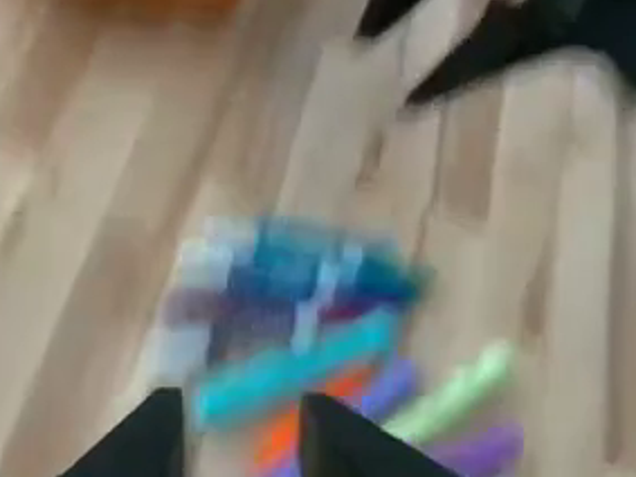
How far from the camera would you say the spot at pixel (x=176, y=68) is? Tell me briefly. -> The spot at pixel (x=176, y=68) is at a depth of 0.451 m.
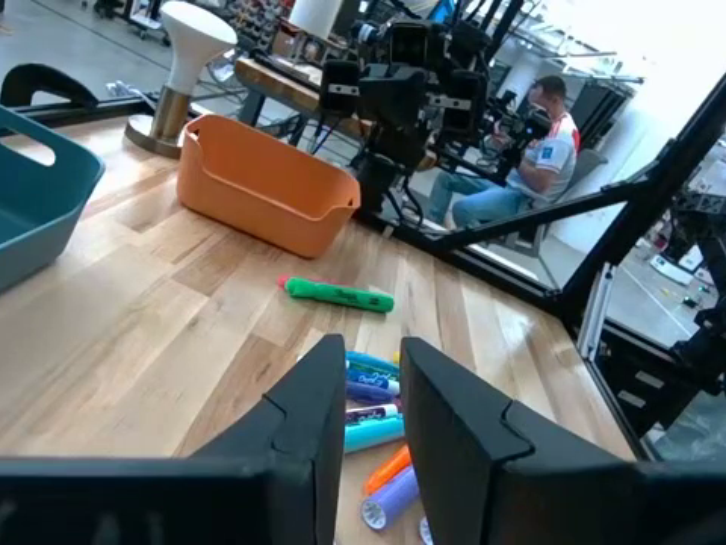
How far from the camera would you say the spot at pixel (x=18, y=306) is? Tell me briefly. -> The spot at pixel (x=18, y=306) is at a depth of 0.302 m.
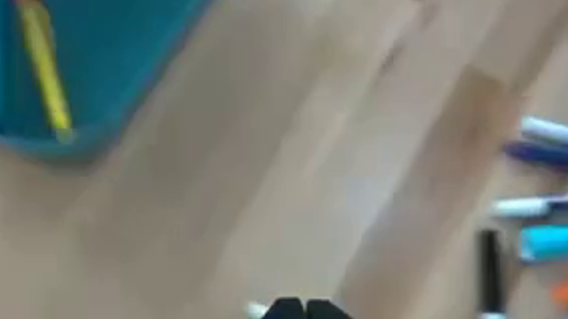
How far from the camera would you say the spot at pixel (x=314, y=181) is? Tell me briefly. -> The spot at pixel (x=314, y=181) is at a depth of 0.373 m.
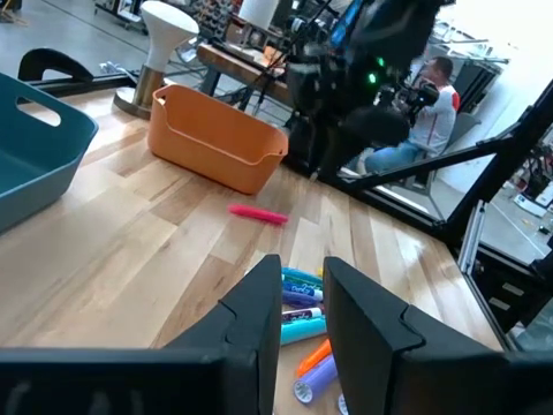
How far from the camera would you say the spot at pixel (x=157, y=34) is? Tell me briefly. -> The spot at pixel (x=157, y=34) is at a depth of 0.586 m.
